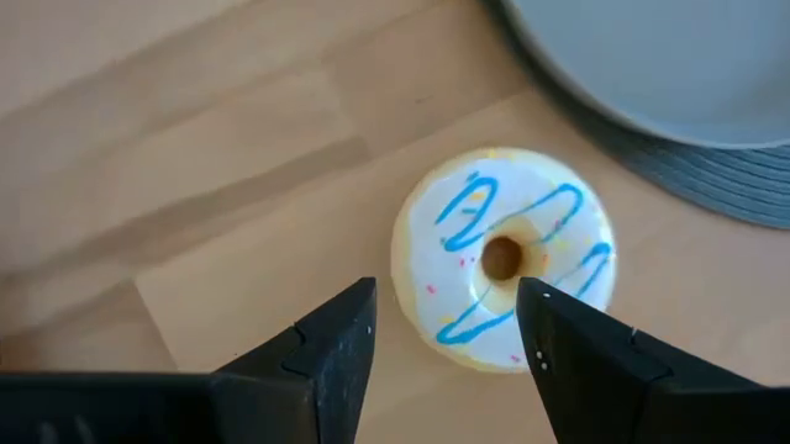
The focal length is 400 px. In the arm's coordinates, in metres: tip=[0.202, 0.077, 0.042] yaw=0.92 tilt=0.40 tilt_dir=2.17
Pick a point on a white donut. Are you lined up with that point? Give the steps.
White donut: pixel (505, 257)
Where the gripper would land: (405, 275)
Offset right in the picture ≈ 0.038 m
Offset up in the picture ≈ 0.008 m
Picture right, in the arm's axes = (cos(yaw), sin(yaw)) = (cos(0.92), sin(0.92)) = (0.606, 0.796)
Picture up, in the arm's axes = (-sin(yaw), cos(yaw)) = (-0.796, 0.606)
Move = offset right * picture right + offset up * picture up = 0.038 * (0.606, 0.796) + 0.008 * (-0.796, 0.606) = (0.017, 0.035) m
Target = tip + move = (0.202, 0.077) + (0.017, 0.035) = (0.219, 0.112) m
Length of the move = sqrt(0.017^2 + 0.035^2) = 0.039 m
Lined up (within 0.02 m)? 0.039 >= 0.02, so no
